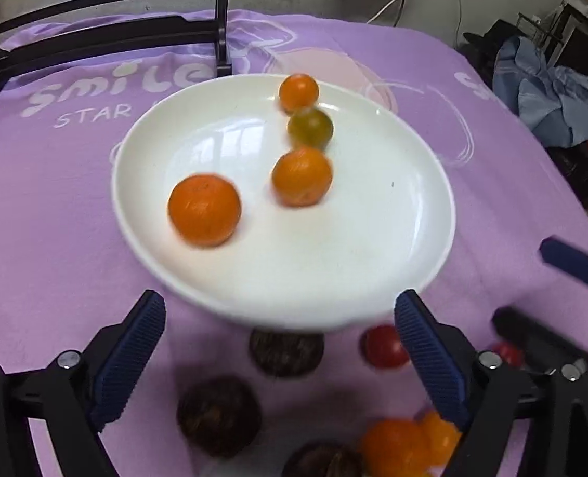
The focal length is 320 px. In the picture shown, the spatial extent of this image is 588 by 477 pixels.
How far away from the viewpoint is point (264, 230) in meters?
0.220

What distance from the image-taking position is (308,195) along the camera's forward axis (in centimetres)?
21.1

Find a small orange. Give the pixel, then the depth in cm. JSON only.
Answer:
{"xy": [298, 93], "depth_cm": 27.1}

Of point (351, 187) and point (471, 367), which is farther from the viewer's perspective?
point (351, 187)

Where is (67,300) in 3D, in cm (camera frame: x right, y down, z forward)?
(-14.9, 4.5, 17.1)

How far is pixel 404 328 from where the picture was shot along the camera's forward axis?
0.107 meters

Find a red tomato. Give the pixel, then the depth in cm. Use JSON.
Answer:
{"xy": [383, 346], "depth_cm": 17.5}

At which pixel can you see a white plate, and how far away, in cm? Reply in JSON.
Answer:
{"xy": [387, 242], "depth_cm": 23.1}

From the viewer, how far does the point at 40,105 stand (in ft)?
0.850

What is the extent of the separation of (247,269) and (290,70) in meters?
0.257

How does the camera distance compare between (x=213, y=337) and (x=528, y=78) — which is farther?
(x=528, y=78)

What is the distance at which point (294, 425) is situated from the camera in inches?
6.38

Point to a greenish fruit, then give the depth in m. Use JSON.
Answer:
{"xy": [310, 128], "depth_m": 0.245}

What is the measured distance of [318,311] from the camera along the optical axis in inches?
6.98

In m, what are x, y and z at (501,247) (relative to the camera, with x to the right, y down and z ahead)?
(0.194, 0.012, 0.253)

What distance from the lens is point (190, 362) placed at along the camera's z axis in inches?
6.72

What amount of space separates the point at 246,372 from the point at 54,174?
0.228 m

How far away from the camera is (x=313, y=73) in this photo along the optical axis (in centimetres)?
33.8

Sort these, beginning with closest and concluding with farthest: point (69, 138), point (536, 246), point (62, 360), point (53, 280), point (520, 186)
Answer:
point (62, 360) → point (53, 280) → point (69, 138) → point (536, 246) → point (520, 186)

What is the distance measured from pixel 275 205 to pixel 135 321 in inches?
6.21

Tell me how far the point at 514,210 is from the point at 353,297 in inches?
8.84
